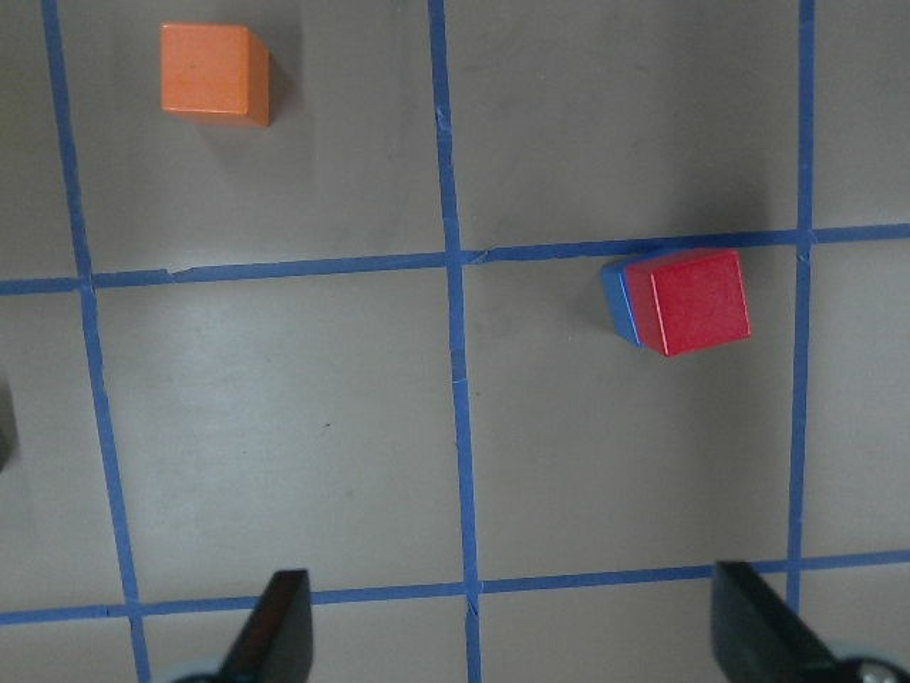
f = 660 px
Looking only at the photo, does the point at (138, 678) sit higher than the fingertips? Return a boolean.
False.
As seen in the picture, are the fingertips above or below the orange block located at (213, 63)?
In the picture, the fingertips are below the orange block located at (213, 63).
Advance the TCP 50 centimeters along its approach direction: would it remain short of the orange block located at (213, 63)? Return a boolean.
False
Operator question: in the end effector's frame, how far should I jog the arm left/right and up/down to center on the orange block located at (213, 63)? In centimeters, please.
The gripper should go 15.1 centimeters to the left and 19.2 centimeters up.
